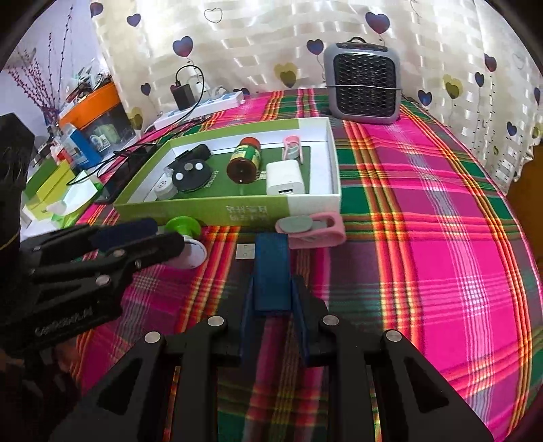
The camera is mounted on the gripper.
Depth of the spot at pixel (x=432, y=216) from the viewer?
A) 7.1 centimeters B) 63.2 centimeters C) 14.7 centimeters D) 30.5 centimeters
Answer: C)
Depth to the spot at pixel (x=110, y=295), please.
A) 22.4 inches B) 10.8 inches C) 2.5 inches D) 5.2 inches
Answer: C)
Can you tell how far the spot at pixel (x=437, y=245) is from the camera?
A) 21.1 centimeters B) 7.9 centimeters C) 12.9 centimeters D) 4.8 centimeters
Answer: C)
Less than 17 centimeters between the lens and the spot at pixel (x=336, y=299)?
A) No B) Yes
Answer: B)
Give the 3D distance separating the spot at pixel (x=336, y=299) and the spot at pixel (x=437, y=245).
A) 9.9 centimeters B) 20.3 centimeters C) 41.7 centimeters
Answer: A)
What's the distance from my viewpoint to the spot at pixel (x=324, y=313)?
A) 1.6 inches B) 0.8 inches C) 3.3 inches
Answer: C)
